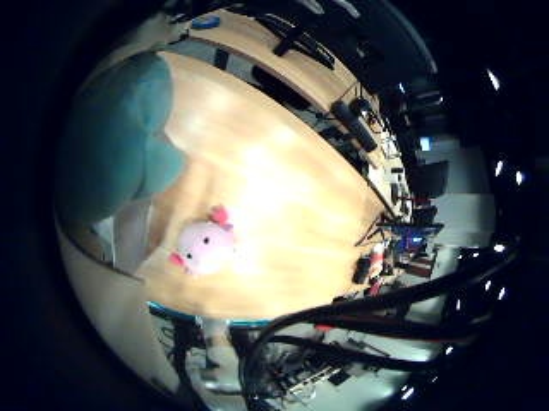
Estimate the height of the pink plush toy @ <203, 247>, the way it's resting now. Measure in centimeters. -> As it sits, the pink plush toy @ <203, 247> is 9.4 cm tall.
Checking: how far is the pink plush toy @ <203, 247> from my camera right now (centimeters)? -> Measured from the camera, the pink plush toy @ <203, 247> is 20.5 cm away.
